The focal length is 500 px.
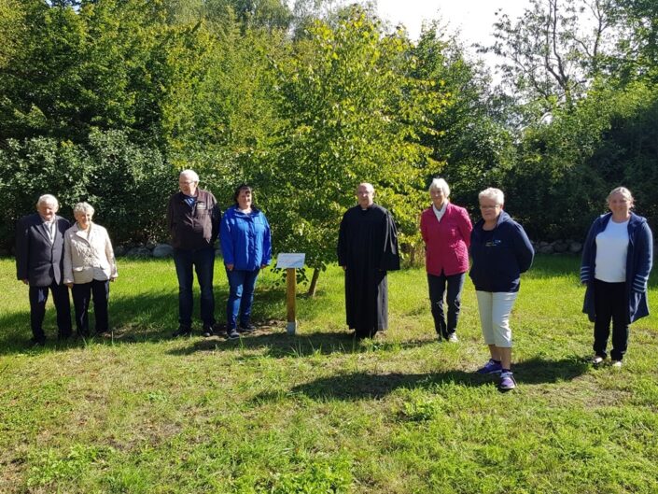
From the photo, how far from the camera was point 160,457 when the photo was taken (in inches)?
136

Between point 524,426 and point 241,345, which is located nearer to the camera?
point 524,426

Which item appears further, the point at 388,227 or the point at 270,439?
the point at 388,227

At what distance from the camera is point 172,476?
323 cm

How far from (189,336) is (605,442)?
458cm

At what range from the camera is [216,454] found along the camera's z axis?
346 centimetres

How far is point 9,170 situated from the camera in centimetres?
1277

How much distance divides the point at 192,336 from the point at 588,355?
4551 mm

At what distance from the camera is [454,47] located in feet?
50.7

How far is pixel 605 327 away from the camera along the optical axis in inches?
200

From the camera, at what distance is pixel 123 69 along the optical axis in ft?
49.2

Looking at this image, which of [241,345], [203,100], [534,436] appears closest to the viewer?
[534,436]

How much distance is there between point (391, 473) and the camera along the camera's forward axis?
321 cm

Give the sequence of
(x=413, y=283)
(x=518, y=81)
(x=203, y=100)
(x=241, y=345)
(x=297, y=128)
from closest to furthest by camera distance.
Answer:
(x=241, y=345) → (x=297, y=128) → (x=413, y=283) → (x=203, y=100) → (x=518, y=81)

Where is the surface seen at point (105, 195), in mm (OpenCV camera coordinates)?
(-5883, -1354, 13242)

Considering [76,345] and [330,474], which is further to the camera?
[76,345]

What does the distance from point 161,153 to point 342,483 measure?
1372 cm

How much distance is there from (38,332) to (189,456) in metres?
3.56

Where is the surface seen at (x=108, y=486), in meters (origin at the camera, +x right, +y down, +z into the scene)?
(-1.37, 1.49, 3.12)

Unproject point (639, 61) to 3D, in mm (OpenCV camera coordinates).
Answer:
(11654, -6965, 18828)

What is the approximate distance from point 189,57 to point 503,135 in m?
10.7

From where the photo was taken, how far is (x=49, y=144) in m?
13.0

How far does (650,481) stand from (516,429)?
2.85 feet
